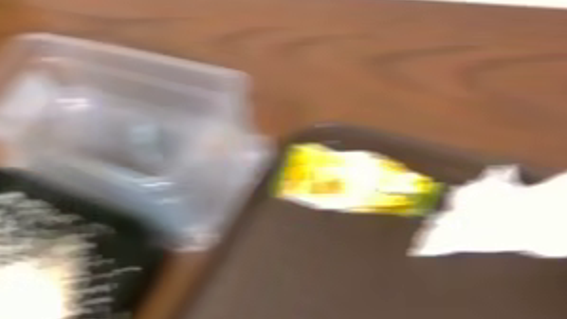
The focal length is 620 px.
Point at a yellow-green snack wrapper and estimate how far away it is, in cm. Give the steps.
Pixel: (334, 179)
Opposite edges: (282, 170), (439, 195)
Apparent size = √((439 − 282)² + (195 − 170)²) = 159 px
Real size ≈ 14.4 cm
Distance = focal length × real size ÷ apparent size = 620 × 14.4 ÷ 159 = 56.2 cm
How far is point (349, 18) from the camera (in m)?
0.690
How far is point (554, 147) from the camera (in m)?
0.508
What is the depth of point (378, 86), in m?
0.614
